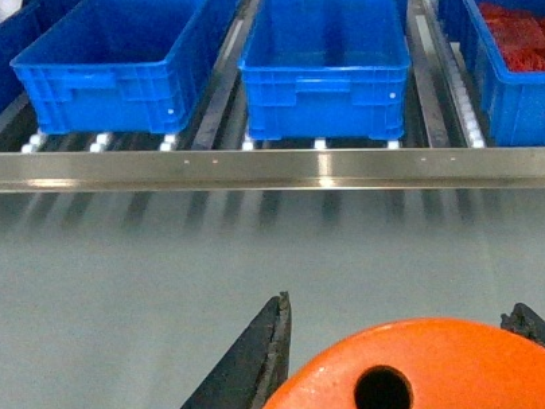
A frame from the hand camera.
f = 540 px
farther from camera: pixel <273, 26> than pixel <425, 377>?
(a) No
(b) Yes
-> b
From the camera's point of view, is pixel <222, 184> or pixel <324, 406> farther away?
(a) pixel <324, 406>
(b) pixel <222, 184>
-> b
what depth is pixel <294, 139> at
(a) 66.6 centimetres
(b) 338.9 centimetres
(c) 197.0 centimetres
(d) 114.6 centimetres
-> d
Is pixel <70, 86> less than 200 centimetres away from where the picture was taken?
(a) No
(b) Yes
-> b
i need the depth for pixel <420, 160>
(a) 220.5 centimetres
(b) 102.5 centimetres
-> b
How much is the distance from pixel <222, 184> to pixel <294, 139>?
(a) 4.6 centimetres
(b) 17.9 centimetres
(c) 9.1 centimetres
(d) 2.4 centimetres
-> b
